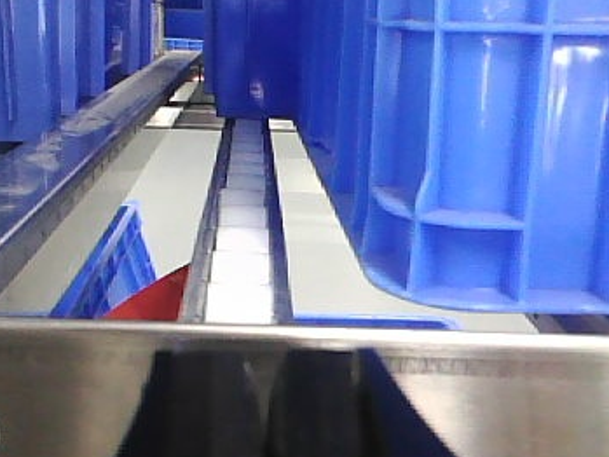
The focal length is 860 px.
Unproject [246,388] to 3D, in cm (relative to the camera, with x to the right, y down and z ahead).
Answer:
(-0.6, 1.8, 9.6)

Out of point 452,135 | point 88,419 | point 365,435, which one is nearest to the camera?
point 365,435

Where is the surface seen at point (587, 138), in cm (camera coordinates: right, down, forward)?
(8.3, -2.7, 25.9)

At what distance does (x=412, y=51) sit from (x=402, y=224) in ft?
0.18

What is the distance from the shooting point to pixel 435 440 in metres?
0.09

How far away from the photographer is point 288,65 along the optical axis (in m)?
0.67

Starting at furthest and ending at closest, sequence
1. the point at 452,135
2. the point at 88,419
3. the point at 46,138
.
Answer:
the point at 46,138 → the point at 452,135 → the point at 88,419

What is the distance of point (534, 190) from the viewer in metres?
0.26

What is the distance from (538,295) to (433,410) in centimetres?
8.1

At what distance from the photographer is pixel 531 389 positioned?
0.20 m

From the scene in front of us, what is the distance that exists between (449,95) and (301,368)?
0.17 meters

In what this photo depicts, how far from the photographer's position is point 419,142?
26.0cm

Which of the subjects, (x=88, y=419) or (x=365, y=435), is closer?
(x=365, y=435)

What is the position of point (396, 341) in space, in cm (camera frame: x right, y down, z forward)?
(2.2, 2.6, 20.6)

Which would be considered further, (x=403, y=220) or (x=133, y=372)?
(x=403, y=220)

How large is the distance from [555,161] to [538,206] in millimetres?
15

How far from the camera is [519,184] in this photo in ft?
0.85

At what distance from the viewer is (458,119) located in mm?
256

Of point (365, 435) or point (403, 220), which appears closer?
point (365, 435)

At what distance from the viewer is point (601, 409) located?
0.20 meters

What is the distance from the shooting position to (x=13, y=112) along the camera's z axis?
515mm

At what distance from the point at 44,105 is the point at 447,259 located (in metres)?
0.33

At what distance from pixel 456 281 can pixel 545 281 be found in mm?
27
